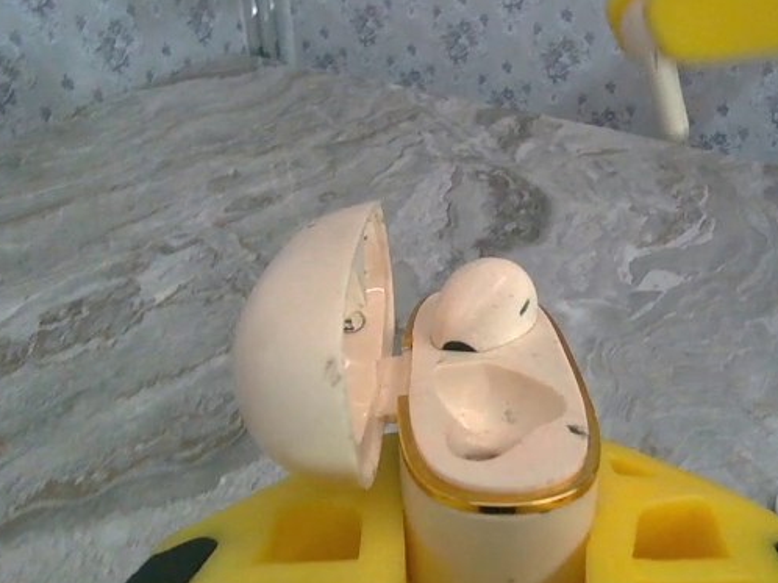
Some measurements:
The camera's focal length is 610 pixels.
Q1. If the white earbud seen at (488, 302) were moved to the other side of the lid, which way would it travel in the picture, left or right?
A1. left

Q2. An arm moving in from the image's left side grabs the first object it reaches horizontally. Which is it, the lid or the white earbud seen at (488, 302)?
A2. the lid

